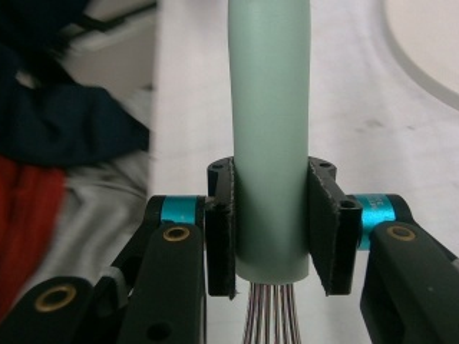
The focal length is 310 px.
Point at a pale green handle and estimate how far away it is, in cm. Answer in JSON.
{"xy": [268, 23], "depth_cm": 7.7}
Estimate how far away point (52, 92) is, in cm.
41.8
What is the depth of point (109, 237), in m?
0.346
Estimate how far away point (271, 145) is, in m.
0.078
